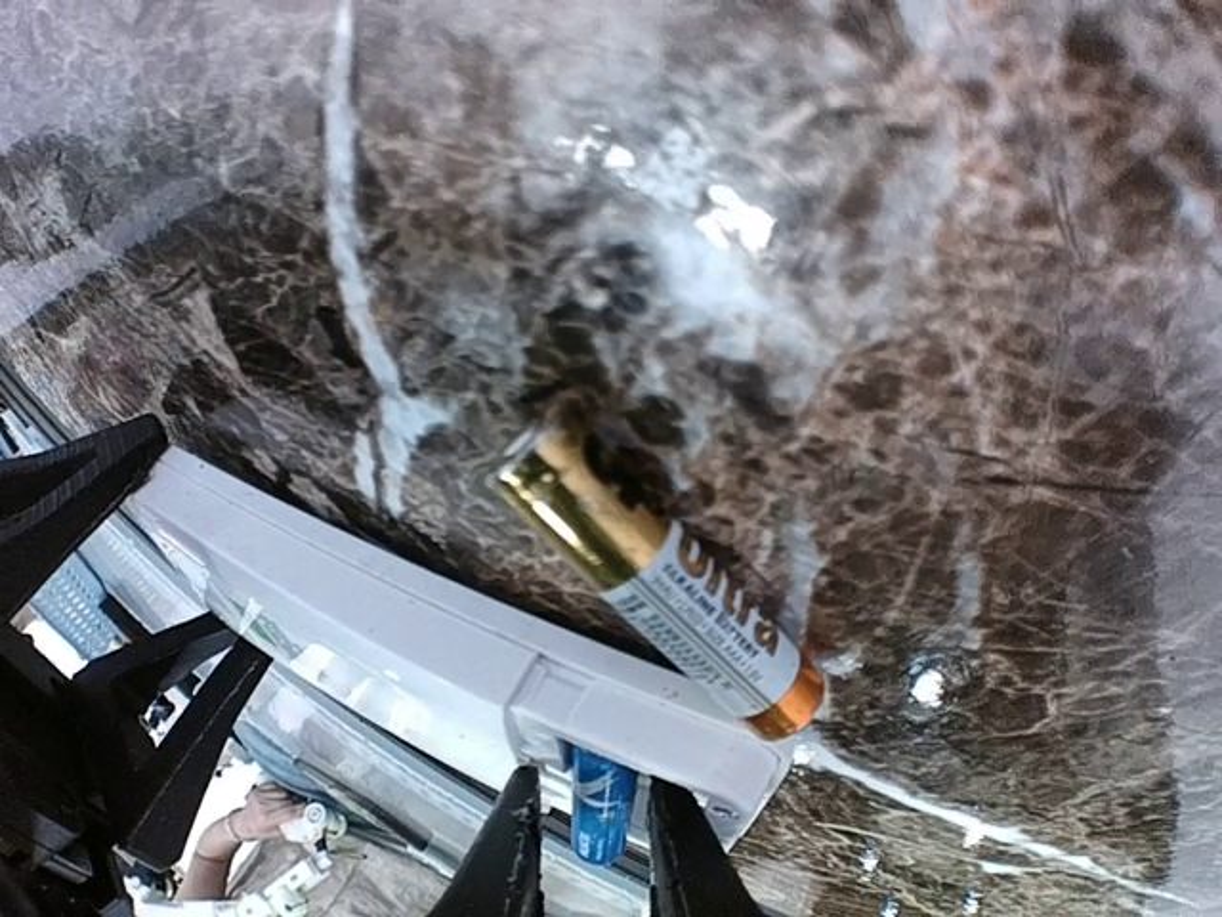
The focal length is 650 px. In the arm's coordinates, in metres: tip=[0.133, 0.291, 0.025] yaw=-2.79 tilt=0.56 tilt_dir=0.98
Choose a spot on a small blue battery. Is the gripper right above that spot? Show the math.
Small blue battery: pixel (604, 784)
Where the gripper would land: (595, 792)
Gap right in the picture ≈ 0.002 m
Gap up in the picture ≈ 0.009 m
Picture right, in the arm's axes = (cos(yaw), sin(yaw)) = (cos(-2.79), sin(-2.79)) = (-0.939, -0.344)
Picture up, in the arm's axes = (-sin(yaw), cos(yaw)) = (0.344, -0.939)
Move = gap right × picture right + gap up × picture up = 0.002 × (-0.939, -0.344) + 0.009 × (0.344, -0.939) = (0.001, -0.009) m
Goal = tip + move = (0.133, 0.291) + (0.001, -0.009) = (0.134, 0.282) m
Length of the move = √(0.001² + (-0.009)²) = 0.009 m
Lined up (within 0.02 m)? 0.009 < 0.02, so yes
